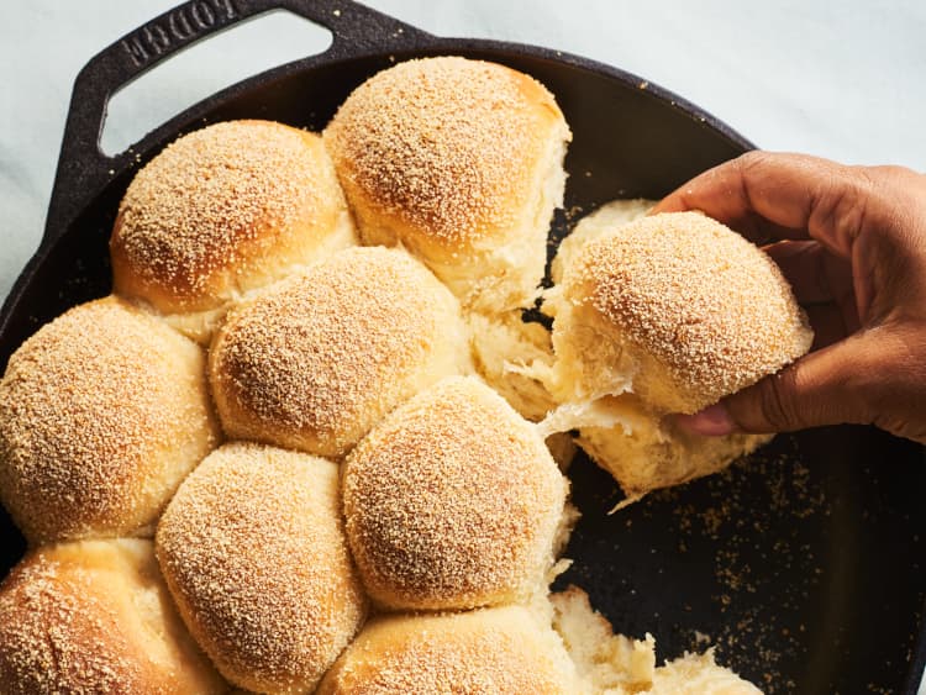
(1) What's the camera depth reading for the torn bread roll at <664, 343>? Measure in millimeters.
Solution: 419 mm
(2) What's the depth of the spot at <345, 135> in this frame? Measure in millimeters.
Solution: 448 mm
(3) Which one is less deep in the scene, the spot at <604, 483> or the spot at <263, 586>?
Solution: the spot at <263, 586>
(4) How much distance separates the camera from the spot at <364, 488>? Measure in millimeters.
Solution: 408 mm
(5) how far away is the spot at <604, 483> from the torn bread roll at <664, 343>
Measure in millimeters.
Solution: 88 mm
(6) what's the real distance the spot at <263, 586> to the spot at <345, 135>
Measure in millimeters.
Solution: 147 mm
